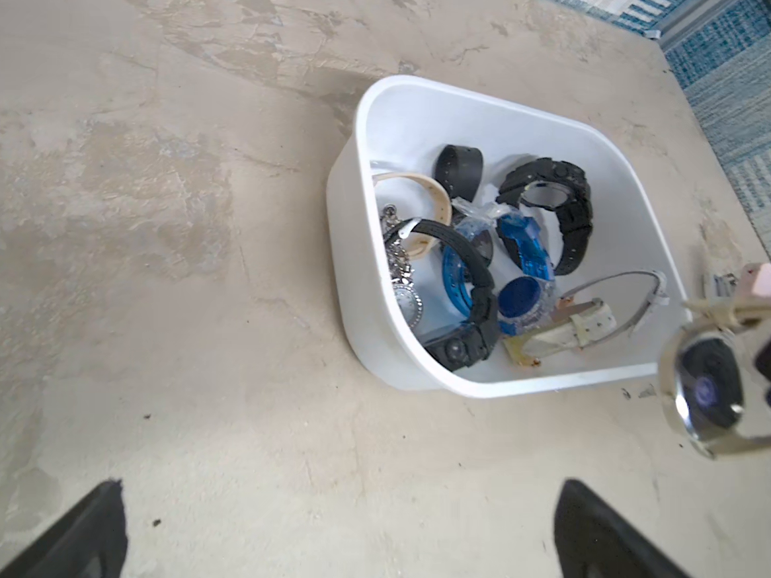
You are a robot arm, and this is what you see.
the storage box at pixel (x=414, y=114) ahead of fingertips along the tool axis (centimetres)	21.4
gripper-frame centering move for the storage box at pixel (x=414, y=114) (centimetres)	right: 4.4; up: 3.3
